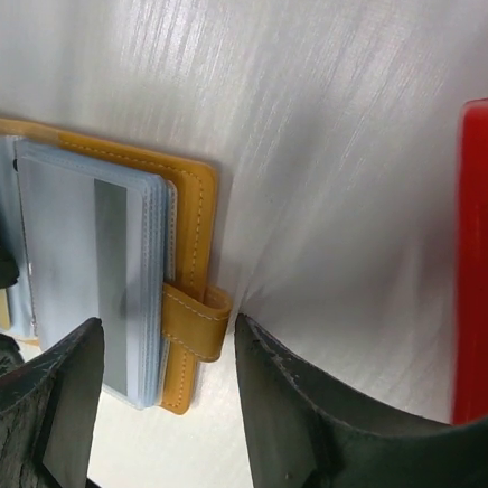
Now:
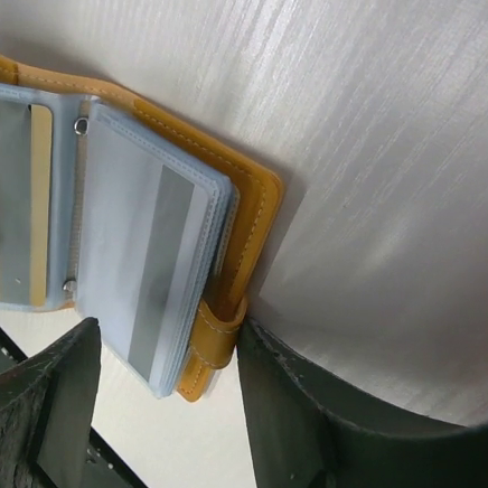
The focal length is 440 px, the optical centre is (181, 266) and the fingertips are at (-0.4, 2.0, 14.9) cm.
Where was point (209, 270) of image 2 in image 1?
[163, 267]
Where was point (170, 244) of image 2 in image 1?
[117, 250]
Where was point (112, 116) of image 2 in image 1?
[37, 149]
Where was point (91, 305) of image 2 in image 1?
[51, 332]
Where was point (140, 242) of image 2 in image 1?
[89, 259]
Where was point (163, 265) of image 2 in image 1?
[117, 272]
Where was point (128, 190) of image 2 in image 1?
[66, 212]
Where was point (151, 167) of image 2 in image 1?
[83, 184]
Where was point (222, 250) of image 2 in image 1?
[171, 246]
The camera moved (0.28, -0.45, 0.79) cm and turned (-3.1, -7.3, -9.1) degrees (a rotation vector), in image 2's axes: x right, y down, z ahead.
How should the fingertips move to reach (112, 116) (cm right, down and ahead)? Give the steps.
In image 1: (37, 149)
Lens distortion: small
Without the rotation = (37, 149) rotated by (3.1, 7.3, 9.1) degrees = (116, 110)
Disparity in y = 110 - 116 = -6 px, too small to triangulate
Depth by eye ≈ 13.7 cm
Right of the camera = (x - centre x) × depth / focal length = (112 - 181) × 13.7 / 440 = -2.1 cm
Down from the camera = (y - centre y) × depth / focal length = (116 - 266) × 13.7 / 440 = -4.7 cm
Offset = (right, down, depth) - fingertips = (-2.1, -4.7, 13.7) - (-0.4, 2.0, 14.9) = (-1.7, -6.7, -1.2) cm
Is that point where the fingertips would close? no
